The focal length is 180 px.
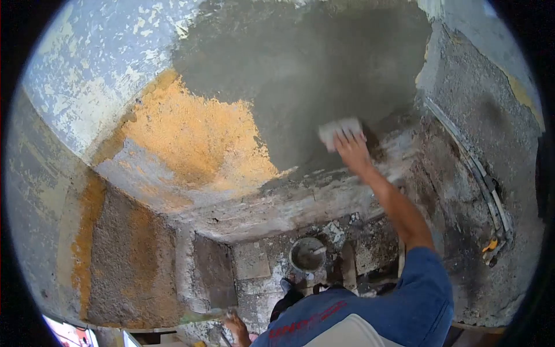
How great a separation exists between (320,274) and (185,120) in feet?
4.585

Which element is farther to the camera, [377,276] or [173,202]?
[377,276]

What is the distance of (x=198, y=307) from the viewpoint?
92.0 centimetres

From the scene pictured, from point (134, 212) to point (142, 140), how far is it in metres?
0.572

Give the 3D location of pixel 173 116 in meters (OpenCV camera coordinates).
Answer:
(-0.349, -0.202, 0.492)

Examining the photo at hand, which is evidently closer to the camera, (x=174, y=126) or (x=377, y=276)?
(x=174, y=126)

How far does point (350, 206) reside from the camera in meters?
1.272

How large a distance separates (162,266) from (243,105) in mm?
1097

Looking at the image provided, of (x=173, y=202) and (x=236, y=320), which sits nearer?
(x=236, y=320)

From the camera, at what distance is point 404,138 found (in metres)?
0.764

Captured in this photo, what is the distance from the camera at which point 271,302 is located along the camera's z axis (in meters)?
1.277

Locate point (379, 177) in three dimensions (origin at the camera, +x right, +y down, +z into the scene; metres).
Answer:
(0.274, 0.002, 0.432)

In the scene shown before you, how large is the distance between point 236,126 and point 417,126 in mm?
879

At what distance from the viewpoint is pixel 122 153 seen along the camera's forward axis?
54.6cm

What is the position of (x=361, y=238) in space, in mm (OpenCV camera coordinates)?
(690, 511, 1323)

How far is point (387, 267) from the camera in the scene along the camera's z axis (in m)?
1.123

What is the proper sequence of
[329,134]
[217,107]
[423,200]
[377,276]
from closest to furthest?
[217,107]
[329,134]
[423,200]
[377,276]

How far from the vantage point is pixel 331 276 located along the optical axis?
4.080 ft

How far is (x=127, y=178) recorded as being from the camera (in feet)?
2.228

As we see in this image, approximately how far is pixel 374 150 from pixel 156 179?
109.7cm

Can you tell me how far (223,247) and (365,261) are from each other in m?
1.243

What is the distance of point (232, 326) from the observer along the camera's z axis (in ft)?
1.735

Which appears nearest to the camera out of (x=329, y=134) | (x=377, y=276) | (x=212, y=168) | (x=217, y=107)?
(x=217, y=107)
